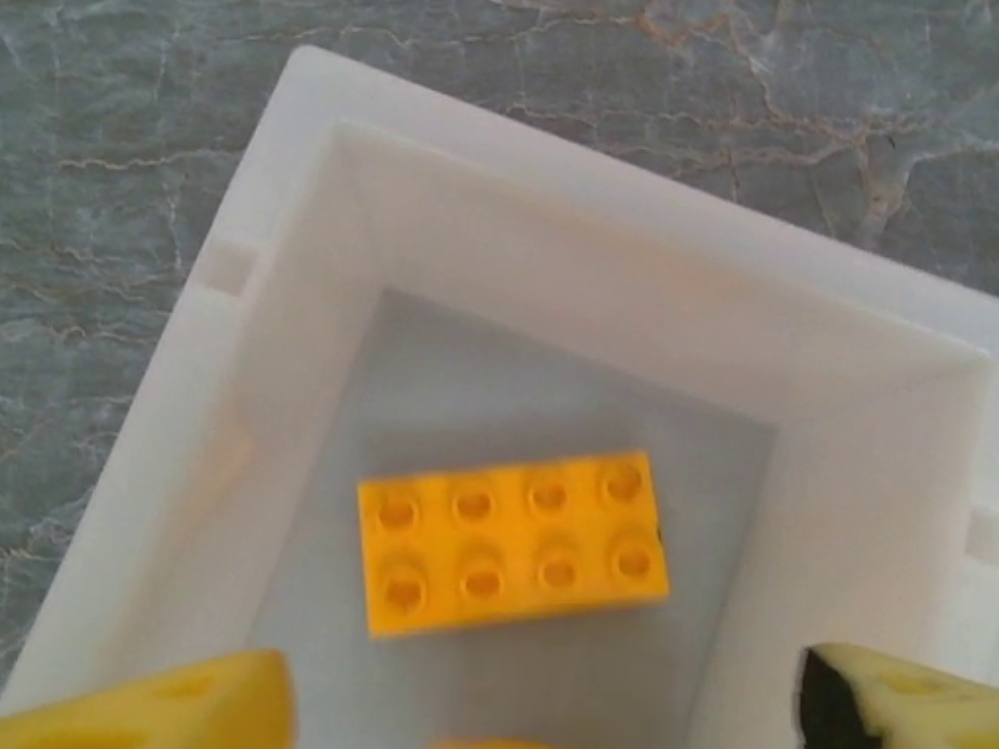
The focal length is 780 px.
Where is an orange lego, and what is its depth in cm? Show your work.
Location: (541, 537)
Edges: (364, 560), (657, 522)
Size in pixels = √((657 − 364)² + (560 − 522)²) = 295 px
Actual size ≈ 6.0 cm
Distance from the camera = focal length × actual size ÷ size in pixels = 780 × 6.0 ÷ 295 = 15.9 cm
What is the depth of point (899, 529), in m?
0.121
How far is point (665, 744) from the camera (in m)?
0.172
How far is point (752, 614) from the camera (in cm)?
17.1
